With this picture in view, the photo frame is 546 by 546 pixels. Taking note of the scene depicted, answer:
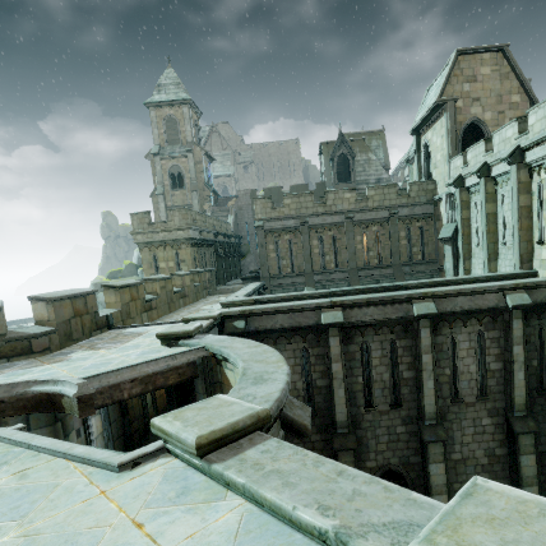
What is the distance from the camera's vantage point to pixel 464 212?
23602 millimetres

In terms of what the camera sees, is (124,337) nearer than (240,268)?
Yes

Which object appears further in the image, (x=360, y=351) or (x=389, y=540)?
(x=360, y=351)

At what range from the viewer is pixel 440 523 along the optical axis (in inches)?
85.9

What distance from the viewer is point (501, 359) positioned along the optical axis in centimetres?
1406

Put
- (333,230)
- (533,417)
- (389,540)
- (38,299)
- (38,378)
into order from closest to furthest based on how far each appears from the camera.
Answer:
(389,540) → (38,378) → (38,299) → (533,417) → (333,230)

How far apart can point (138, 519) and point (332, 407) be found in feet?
38.5

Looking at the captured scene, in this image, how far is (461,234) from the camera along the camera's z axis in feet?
77.6

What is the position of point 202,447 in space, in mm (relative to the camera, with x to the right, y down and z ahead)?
(-658, 1651, 3805)

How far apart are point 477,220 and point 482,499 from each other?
23.1m

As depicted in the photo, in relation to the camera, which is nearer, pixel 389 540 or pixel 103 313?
pixel 389 540

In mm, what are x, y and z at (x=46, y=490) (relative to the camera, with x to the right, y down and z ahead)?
(-2165, 2107, 3987)

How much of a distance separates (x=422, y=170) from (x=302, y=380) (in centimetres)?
2315

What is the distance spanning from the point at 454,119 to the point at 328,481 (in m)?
27.4

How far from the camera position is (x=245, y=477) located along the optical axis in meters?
3.41

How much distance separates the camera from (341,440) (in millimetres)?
14019

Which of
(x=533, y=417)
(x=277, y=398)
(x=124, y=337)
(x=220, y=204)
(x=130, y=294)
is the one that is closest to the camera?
(x=277, y=398)

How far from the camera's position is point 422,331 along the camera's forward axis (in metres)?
13.8

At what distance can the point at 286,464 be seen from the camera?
3528 mm

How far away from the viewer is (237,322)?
1432 centimetres

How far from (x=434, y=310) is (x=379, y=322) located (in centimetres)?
195

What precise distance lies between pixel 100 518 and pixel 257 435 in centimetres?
155

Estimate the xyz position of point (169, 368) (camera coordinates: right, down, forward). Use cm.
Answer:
(-220, 207, 885)
